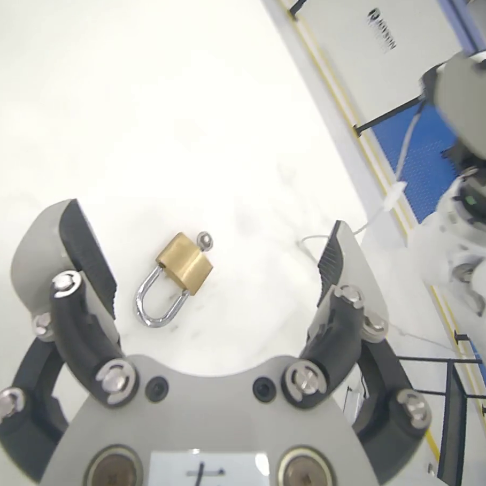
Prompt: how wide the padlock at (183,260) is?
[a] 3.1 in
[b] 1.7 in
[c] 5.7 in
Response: b

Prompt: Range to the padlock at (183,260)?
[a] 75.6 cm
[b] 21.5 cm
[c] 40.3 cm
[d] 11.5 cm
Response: b

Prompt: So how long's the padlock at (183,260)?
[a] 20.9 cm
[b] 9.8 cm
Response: b

